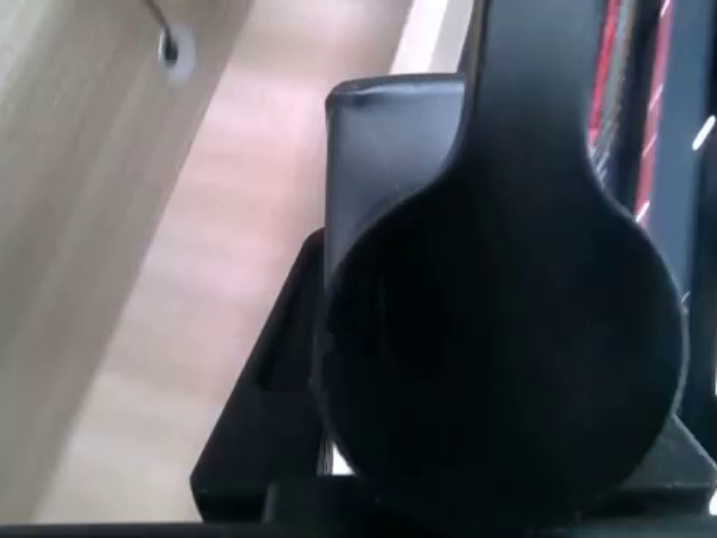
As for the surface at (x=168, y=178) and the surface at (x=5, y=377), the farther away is the surface at (x=168, y=178).
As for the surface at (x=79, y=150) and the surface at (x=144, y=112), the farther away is the surface at (x=144, y=112).
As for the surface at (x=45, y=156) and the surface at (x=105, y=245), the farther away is the surface at (x=105, y=245).
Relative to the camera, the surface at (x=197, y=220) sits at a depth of 487mm.
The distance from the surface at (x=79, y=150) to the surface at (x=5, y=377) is 182mm.
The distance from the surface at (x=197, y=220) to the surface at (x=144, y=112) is 108mm.
